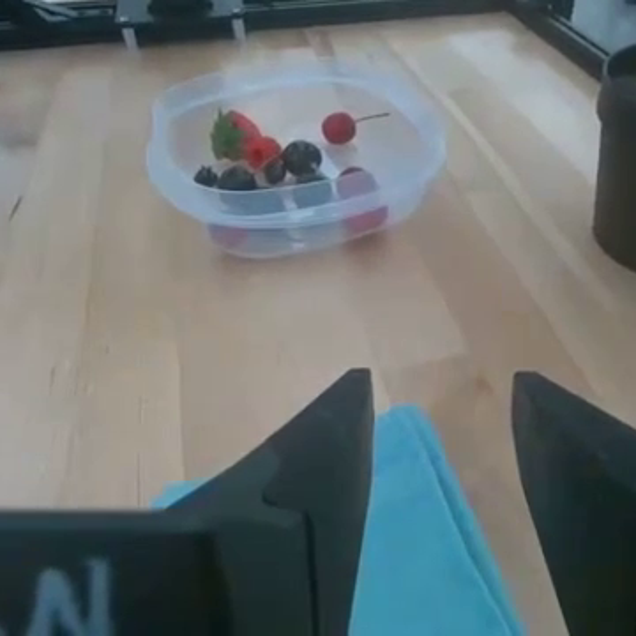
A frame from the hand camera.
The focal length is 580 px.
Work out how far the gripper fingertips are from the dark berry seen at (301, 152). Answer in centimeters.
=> 30.0 cm.
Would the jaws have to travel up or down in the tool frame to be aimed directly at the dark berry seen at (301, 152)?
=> Up.
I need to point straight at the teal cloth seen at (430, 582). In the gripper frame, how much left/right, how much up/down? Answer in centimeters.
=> 0.2 cm to the right, 8.7 cm down.
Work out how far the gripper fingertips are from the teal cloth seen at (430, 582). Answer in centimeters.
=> 9.9 cm.
